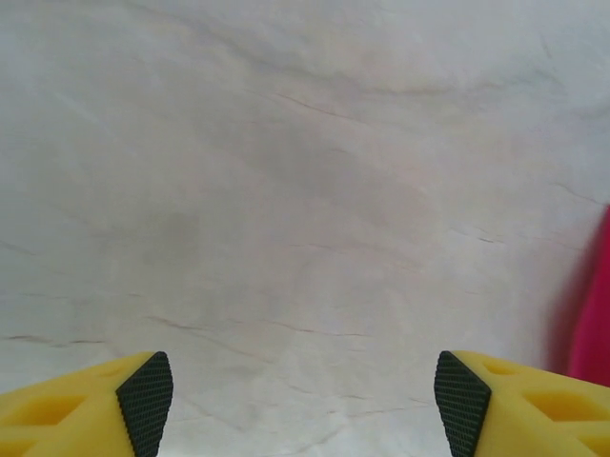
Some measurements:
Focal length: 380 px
which one closer to camera, pixel x=205, y=151 or the plane at x=593, y=324? Answer in a sentence. Answer: Pixel x=205, y=151 is closer to the camera.
Let me know the depth of pixel x=361, y=332. Tell me briefly. Answer: About 160 millimetres from the camera.
For this image, determine the depth of pixel x=456, y=106. Tell me briefly. Answer: About 182 millimetres.
Find the distance between pixel x=350, y=392 and the camera. Answer in a sentence. Answer: It's 157 millimetres away.
